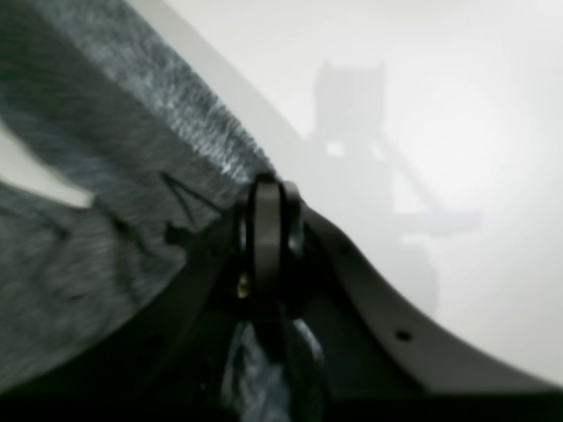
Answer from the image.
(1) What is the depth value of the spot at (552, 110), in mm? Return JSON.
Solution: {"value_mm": 205}
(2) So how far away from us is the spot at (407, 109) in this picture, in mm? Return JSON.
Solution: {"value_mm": 201}
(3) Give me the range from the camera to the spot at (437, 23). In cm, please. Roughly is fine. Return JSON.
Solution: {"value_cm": 19}
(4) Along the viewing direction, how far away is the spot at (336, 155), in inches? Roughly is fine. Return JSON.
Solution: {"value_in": 8}
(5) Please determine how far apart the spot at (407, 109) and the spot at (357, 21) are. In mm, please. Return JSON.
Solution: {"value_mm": 60}
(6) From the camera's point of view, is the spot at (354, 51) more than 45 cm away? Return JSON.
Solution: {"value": false}
